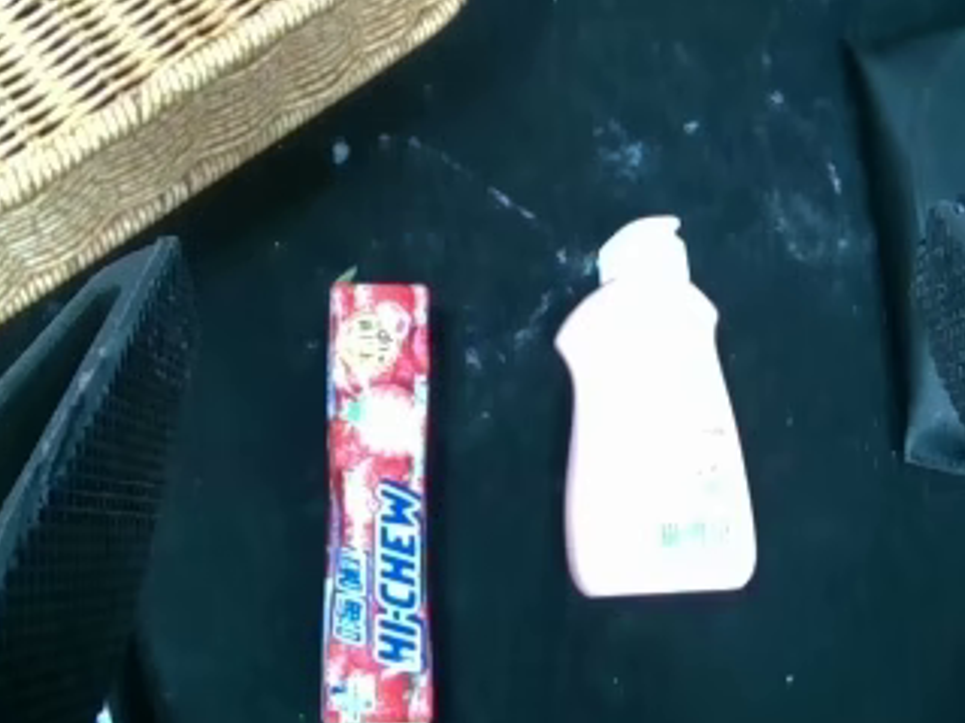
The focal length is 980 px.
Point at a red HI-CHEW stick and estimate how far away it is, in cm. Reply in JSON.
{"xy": [379, 503], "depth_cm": 27.7}
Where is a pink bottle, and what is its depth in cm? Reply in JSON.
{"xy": [654, 461], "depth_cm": 28.2}
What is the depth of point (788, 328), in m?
0.333
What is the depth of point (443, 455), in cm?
30.3
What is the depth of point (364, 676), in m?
0.263
